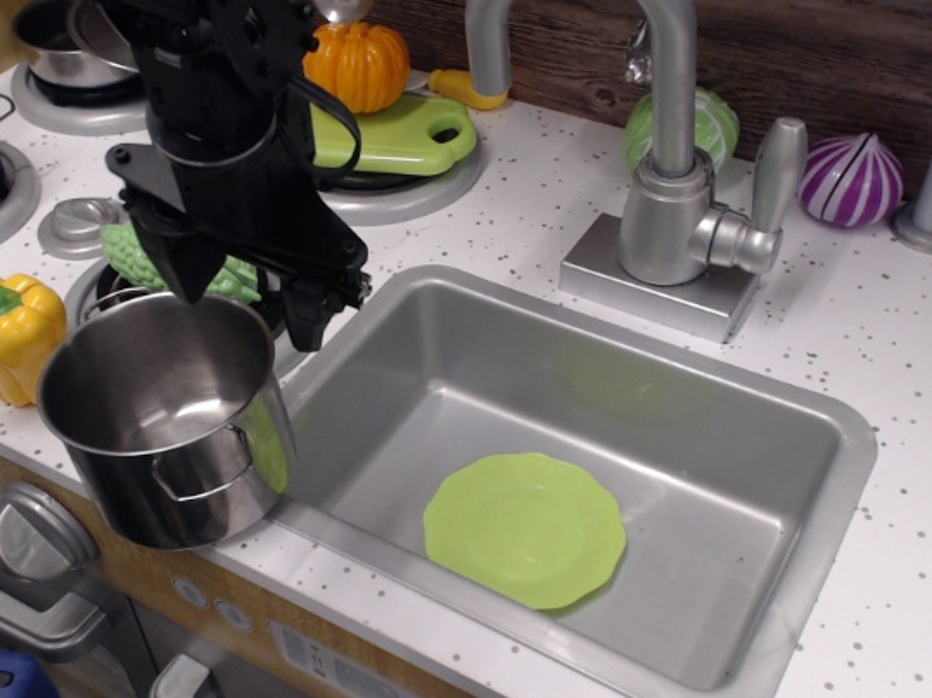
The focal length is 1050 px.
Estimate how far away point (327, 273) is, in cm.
36.6
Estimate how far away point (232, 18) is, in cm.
27.0
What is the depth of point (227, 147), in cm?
31.7
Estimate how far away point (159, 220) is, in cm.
38.1
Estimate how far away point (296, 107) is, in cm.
34.6
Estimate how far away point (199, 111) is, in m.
0.306
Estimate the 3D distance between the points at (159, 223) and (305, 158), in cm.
5.9
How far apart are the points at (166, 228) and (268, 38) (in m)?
0.108
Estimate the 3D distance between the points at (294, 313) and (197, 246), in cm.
5.7
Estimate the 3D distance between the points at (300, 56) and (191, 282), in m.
0.129
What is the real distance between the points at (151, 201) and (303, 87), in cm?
7.5
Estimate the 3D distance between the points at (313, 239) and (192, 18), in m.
0.105
